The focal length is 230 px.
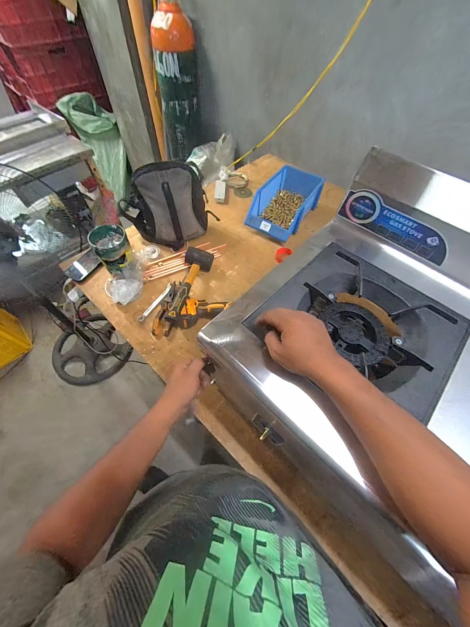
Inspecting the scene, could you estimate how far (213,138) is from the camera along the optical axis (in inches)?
57.69

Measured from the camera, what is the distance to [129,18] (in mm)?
1235

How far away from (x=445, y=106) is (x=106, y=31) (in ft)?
5.99

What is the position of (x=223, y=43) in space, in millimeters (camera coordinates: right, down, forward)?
(-52, -1258, 1089)

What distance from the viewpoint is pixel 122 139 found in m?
2.00

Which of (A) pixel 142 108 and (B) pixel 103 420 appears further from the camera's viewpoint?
(A) pixel 142 108

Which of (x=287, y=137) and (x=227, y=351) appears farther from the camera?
(x=287, y=137)

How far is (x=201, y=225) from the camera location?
0.92 meters

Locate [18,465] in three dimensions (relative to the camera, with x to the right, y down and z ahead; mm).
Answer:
(-1124, 792, 1217)

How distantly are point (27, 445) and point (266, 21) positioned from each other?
228.3cm

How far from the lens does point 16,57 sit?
1.57 m

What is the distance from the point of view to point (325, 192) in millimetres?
1162

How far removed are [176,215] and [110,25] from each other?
147.7 centimetres

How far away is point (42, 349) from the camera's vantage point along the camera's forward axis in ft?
4.92

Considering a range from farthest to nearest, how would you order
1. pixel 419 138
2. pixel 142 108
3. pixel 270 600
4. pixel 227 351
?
pixel 142 108, pixel 419 138, pixel 227 351, pixel 270 600

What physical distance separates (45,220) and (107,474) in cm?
203.0

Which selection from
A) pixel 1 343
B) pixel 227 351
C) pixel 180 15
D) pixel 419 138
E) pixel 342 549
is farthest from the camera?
pixel 1 343

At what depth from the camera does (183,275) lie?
839 mm

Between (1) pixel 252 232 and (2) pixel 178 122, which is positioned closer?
(1) pixel 252 232

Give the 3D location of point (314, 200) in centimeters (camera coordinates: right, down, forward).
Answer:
(34.1, -48.5, 100.1)

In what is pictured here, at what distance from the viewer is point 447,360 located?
0.38m

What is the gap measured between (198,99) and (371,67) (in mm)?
926

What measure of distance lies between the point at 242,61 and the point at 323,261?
1.22 metres
